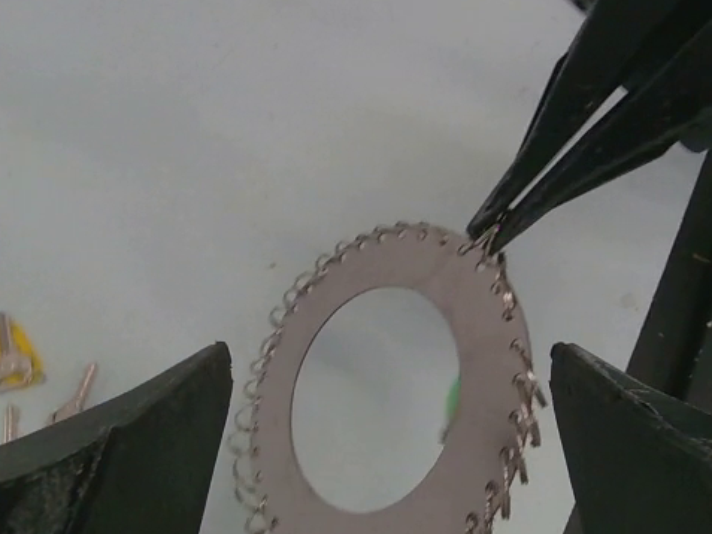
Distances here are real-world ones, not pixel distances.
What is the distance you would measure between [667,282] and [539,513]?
8.28 inches

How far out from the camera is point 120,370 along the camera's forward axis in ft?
1.23

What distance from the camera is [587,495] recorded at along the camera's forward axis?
117 millimetres

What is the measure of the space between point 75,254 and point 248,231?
11.7cm

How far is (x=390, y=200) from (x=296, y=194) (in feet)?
0.23

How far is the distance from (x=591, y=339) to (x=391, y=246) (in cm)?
23.1

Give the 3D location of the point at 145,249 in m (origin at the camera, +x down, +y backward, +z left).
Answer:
(-0.012, -0.415, 0.146)

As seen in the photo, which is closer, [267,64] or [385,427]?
[385,427]

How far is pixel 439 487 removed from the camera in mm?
186

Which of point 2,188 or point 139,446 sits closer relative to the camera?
point 139,446

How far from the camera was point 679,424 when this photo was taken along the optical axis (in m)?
0.09

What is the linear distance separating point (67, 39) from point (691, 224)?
1.762ft

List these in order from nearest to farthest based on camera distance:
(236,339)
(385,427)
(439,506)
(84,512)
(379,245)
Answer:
1. (84,512)
2. (439,506)
3. (379,245)
4. (385,427)
5. (236,339)

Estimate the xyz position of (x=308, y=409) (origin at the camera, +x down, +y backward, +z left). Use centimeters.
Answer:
(9.0, -36.7, 3.0)

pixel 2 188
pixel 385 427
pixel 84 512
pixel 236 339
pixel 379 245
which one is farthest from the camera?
pixel 2 188

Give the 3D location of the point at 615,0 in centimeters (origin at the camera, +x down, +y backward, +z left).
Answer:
(-6.9, -14.8, -6.7)

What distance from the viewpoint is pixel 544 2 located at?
56.3cm

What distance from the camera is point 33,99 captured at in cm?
47.2

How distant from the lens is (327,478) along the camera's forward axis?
0.35m

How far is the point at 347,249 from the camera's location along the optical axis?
0.26 meters

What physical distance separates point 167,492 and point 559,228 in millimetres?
392

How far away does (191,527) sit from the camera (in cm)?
12.2

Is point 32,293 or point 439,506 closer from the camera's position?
point 439,506
